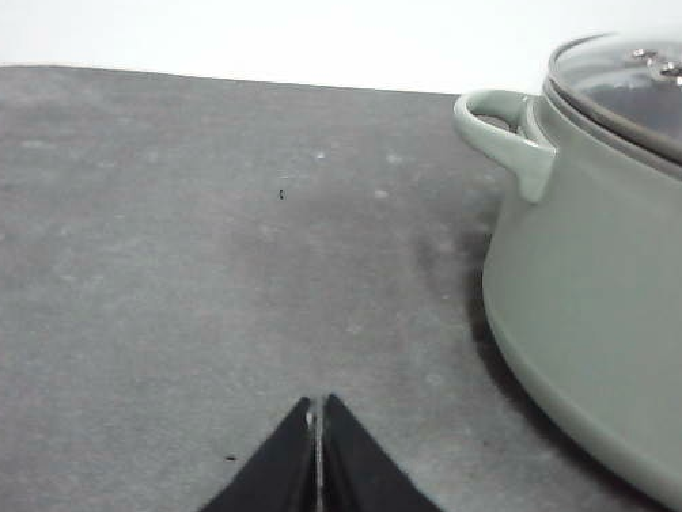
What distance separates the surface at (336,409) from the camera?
11.9 centimeters
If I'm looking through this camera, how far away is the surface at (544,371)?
27.2 centimeters
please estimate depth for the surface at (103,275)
36.3 centimeters
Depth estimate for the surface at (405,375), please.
31.3 centimeters
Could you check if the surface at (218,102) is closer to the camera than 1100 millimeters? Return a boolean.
True
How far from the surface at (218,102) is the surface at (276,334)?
39.5 centimeters
